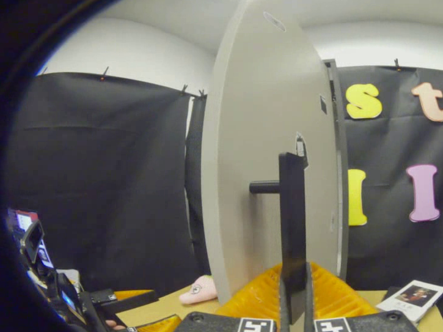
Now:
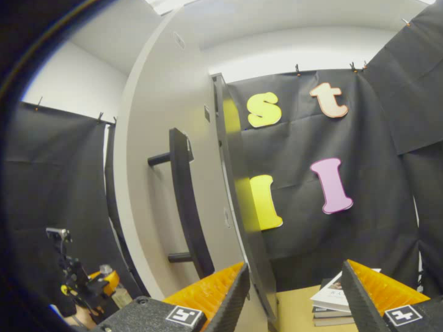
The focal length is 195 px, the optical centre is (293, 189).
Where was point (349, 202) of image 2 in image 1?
[436, 213]
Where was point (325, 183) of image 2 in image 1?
[418, 189]
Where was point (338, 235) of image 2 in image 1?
[417, 244]
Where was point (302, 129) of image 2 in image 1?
[402, 129]
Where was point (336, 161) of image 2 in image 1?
[432, 169]
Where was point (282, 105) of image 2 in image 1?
[383, 99]
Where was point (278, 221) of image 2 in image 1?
[363, 220]
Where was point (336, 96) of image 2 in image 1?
[437, 99]
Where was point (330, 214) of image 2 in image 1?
[415, 222]
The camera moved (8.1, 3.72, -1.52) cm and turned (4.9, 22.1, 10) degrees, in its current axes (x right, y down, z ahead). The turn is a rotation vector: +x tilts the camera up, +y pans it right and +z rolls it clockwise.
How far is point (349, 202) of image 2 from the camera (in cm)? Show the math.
In image 1: (436, 213)
Lens distortion: too large to triangulate
Depth ≈ 91.6 cm
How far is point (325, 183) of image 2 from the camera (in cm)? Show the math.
In image 1: (418, 189)
Lens distortion: too large to triangulate
Depth ≈ 92.7 cm
